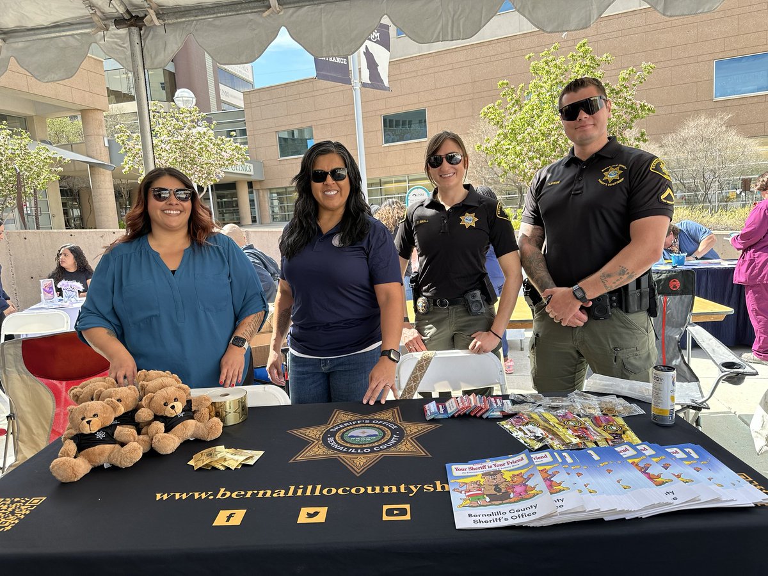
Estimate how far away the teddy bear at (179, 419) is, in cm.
144.0
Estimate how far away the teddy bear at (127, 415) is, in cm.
140.9
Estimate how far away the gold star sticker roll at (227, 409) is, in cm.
156.8
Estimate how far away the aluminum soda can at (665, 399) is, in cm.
143.8
